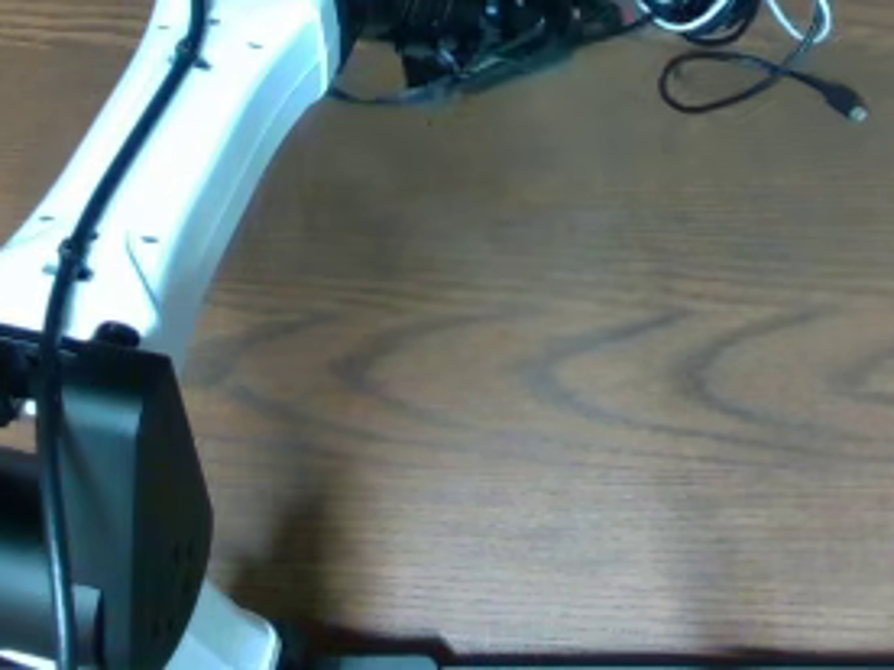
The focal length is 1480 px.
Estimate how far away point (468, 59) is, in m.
0.730
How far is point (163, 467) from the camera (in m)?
0.453
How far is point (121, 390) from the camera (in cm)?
42.9
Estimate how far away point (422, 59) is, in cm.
75.6
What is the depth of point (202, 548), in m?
0.507
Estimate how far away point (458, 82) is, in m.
0.776
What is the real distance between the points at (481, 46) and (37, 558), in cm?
33.8
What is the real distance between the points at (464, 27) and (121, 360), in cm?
30.5
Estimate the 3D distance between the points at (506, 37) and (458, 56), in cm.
3.2
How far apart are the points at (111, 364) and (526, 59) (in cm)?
33.1
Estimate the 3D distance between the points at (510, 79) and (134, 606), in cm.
38.7
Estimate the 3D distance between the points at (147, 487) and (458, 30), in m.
0.314
